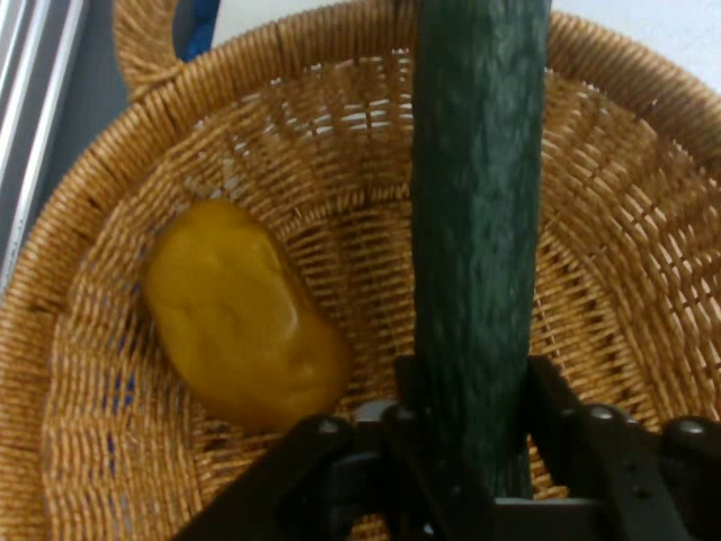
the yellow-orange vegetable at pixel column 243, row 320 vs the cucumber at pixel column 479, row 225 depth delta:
9.6 cm.
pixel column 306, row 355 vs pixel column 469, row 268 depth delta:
9.4 cm.
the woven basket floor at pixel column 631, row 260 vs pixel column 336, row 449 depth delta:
12.8 cm.
